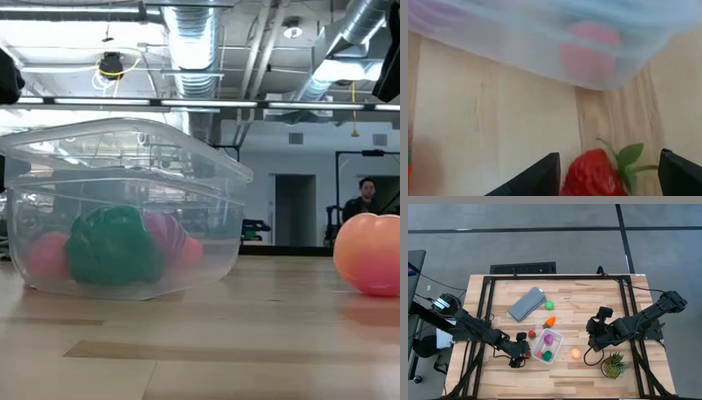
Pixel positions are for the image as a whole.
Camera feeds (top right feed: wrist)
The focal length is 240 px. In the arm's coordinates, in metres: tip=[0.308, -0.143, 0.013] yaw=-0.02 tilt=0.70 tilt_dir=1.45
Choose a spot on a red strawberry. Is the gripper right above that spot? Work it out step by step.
Red strawberry: at (594, 194)
Going straight down, the gripper lands at: (606, 164)
Offset right in the image ≈ -0.006 m
Offset up in the image ≈ -0.013 m
Image right, in the arm's axes = (cos(yaw), sin(yaw)) = (cos(-0.02), sin(-0.02)) = (1.000, -0.020)
Image up, in the arm's axes = (-sin(yaw), cos(yaw)) = (0.020, 1.000)
Move = offset right × image right + offset up × image up = -0.006 × (1.000, -0.020) + (-0.013) × (0.020, 1.000) = (-0.006, -0.013) m
Target = tip + move = (0.308, -0.143) + (-0.006, -0.013) = (0.302, -0.156) m
Distance to move = √((-0.006)² + (-0.013)²) = 0.014 m
Lined up (within 0.02 m)? 0.014 < 0.02, so yes
